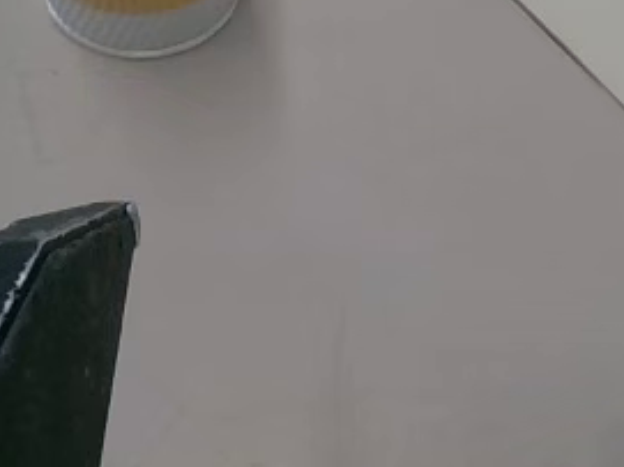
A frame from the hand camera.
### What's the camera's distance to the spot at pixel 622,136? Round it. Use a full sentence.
From the viewpoint of this photo, the spot at pixel 622,136 is 13in away.

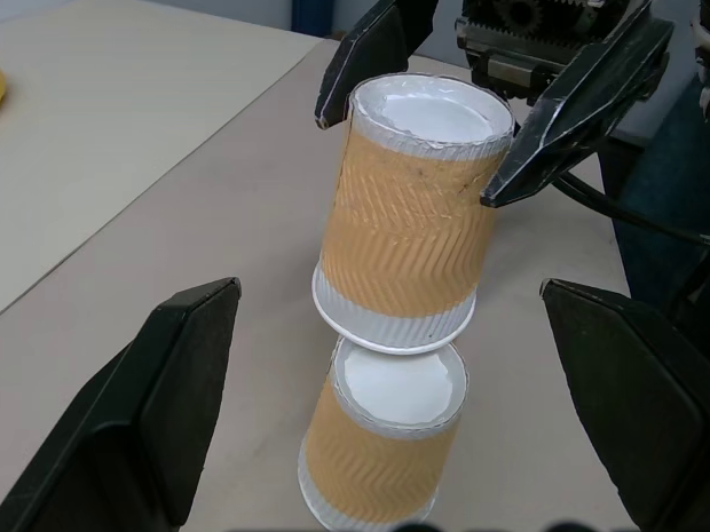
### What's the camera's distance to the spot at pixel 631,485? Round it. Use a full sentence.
From the viewpoint of this photo, the spot at pixel 631,485 is 3in away.

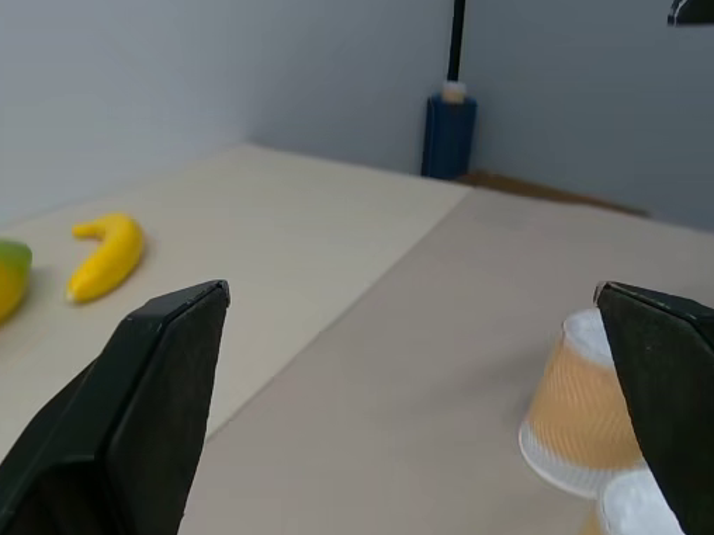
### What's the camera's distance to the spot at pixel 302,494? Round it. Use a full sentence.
From the viewpoint of this photo, the spot at pixel 302,494 is 11in away.

